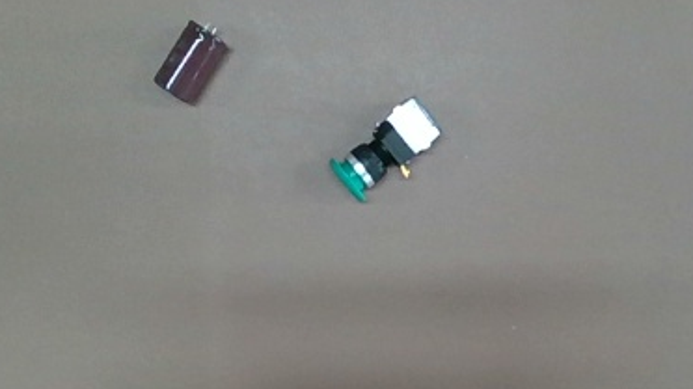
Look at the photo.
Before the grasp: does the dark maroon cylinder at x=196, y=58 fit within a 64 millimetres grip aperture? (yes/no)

yes

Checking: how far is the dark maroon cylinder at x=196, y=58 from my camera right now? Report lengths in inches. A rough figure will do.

20

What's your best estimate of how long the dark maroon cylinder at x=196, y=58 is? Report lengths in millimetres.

54

